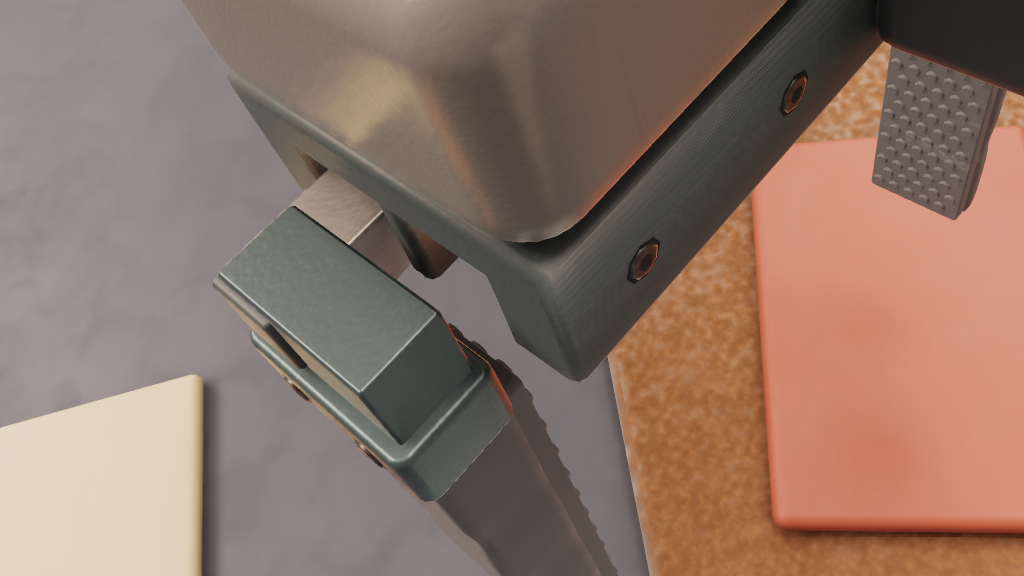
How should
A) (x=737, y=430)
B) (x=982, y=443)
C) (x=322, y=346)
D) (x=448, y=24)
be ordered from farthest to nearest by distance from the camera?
(x=737, y=430) → (x=982, y=443) → (x=322, y=346) → (x=448, y=24)

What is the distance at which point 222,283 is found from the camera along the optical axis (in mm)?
95

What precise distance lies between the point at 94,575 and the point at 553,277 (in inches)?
12.00

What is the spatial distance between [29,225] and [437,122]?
0.43 metres

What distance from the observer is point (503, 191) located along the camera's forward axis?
6.7 centimetres

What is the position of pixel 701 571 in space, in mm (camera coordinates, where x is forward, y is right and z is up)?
(271, 56, -84)

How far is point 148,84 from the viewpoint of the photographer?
459 mm

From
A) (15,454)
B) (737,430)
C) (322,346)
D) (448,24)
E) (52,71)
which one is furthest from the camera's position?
(52,71)

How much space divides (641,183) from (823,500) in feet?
0.71

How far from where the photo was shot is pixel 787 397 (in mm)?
283

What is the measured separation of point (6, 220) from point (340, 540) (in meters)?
0.24

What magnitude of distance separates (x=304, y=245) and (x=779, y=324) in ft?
0.75

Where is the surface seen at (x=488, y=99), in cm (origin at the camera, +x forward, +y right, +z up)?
(5.9, -0.2, 1.2)

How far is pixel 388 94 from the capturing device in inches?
2.52

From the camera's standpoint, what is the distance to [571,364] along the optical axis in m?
0.09

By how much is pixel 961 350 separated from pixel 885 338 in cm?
2.2

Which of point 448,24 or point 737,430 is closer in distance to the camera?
point 448,24

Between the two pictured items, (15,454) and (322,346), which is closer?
(322,346)

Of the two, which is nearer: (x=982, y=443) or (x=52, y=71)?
(x=982, y=443)

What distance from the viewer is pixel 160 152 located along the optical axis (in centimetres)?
43.2

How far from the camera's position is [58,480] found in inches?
13.53

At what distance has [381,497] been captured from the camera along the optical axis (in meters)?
0.32

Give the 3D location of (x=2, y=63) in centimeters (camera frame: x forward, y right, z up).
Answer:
(49.6, -27.5, 12.1)
